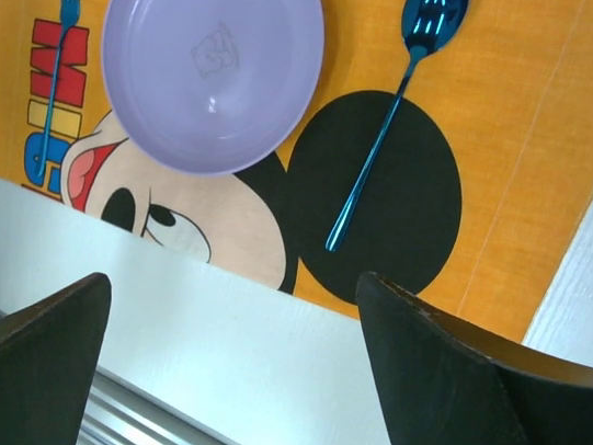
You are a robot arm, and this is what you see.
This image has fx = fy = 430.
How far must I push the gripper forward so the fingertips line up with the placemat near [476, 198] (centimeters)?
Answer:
12.5 centimeters
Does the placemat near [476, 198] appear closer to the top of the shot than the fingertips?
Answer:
yes
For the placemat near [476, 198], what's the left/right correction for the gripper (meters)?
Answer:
right 0.168 meters
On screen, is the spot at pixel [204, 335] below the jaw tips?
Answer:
yes
